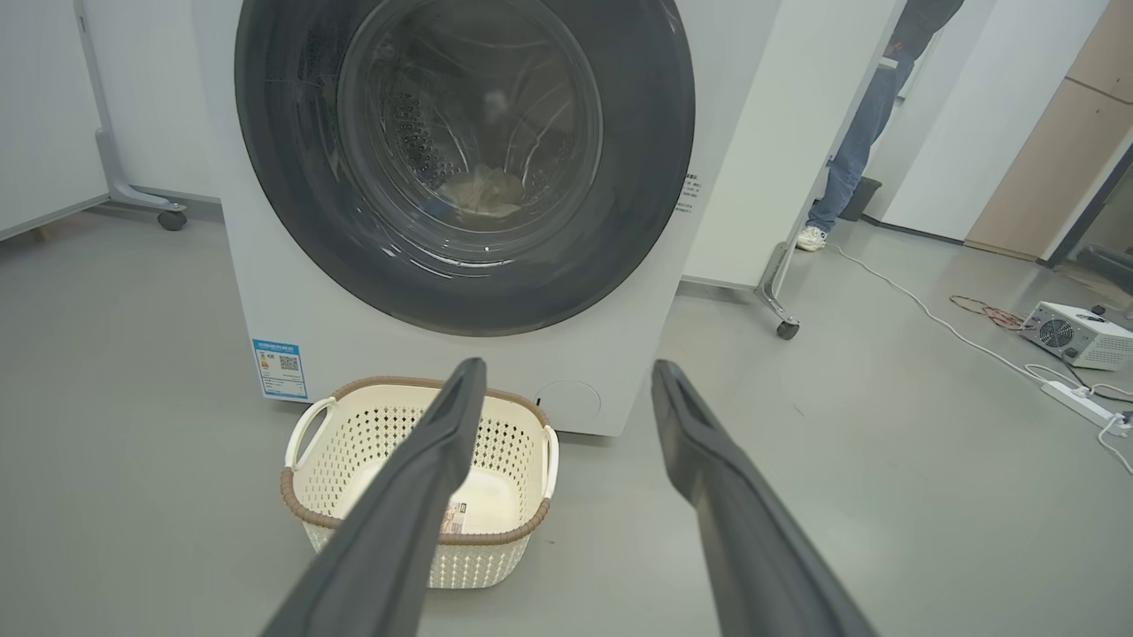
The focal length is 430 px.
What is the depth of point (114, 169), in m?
1.077
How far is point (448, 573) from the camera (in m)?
0.465
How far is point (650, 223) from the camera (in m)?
0.508
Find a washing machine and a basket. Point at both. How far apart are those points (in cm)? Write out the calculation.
Washing machine: at (391, 200), depth ≈ 54.8 cm
Basket: at (501, 501), depth ≈ 62.8 cm
Gap in the image plane ≈ 43.8 cm
Depth gap = 62.8 - 54.8 = 8.0 cm
Straight-line distance = √(gap in the image plane² + depth gap²) = √(43.8² + 8.0²) = 44.5 cm
